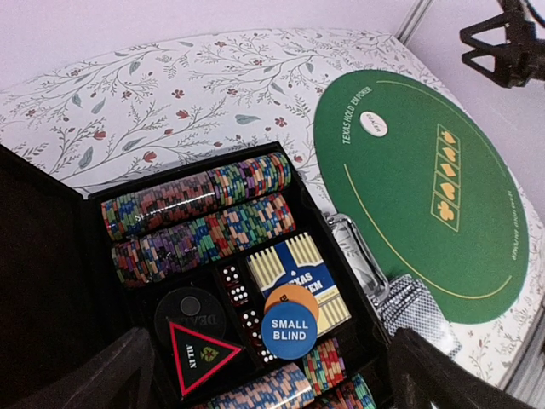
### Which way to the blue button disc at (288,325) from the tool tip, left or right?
It's right for the blue button disc at (288,325).

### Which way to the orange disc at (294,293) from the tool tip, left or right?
It's right for the orange disc at (294,293).

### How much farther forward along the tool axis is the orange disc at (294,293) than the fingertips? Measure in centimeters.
Looks like 11.9 centimeters.

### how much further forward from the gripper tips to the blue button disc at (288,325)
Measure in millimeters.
Around 93 millimeters to go.

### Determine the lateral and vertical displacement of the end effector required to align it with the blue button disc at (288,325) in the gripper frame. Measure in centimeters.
You'd move 1.4 centimeters to the right and 9.8 centimeters down.

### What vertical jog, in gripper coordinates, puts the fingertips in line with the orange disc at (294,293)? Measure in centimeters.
The gripper's vertical error to the orange disc at (294,293), expressed in its own frame, is 8.6 centimeters down.

